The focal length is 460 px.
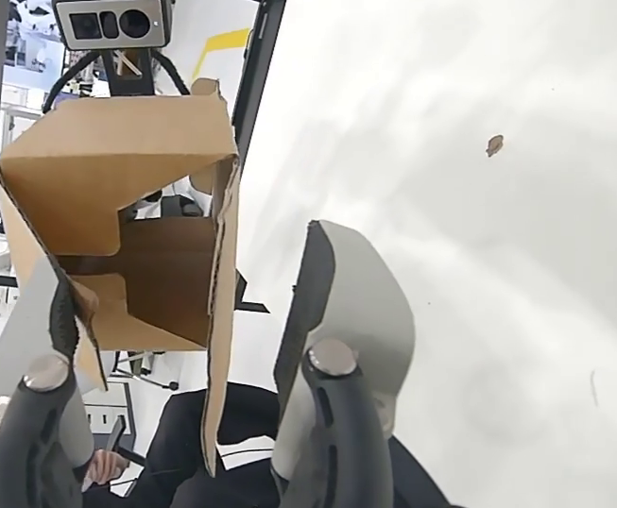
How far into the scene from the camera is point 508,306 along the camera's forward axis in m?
0.309

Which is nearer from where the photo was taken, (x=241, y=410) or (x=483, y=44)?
(x=483, y=44)

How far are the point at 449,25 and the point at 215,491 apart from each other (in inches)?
32.29

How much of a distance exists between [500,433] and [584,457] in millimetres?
48

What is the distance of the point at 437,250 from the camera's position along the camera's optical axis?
1.191ft

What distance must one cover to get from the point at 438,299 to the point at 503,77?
0.517 feet

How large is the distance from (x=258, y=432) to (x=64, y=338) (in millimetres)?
983

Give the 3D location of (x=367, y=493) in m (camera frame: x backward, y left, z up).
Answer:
(-0.070, -0.008, -0.035)

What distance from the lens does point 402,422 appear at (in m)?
0.368

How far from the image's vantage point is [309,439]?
0.081 metres

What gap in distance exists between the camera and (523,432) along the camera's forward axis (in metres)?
0.291

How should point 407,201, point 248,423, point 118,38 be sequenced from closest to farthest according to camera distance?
1. point 118,38
2. point 407,201
3. point 248,423

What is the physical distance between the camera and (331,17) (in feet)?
1.725

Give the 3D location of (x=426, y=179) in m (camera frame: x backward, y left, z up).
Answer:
(-0.380, -0.088, 0.054)

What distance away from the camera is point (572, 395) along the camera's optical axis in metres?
0.271

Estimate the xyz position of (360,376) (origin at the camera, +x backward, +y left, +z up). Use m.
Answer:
(-0.089, -0.009, -0.024)

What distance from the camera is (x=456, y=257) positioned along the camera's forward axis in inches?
13.65

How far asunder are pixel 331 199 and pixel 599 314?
10.59 inches

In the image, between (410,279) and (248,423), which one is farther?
(248,423)

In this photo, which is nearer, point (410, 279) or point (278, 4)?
point (410, 279)

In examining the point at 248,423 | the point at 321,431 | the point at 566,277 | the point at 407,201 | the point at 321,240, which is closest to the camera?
the point at 321,431

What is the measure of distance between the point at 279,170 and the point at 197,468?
0.675m

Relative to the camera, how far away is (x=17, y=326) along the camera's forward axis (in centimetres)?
9.0
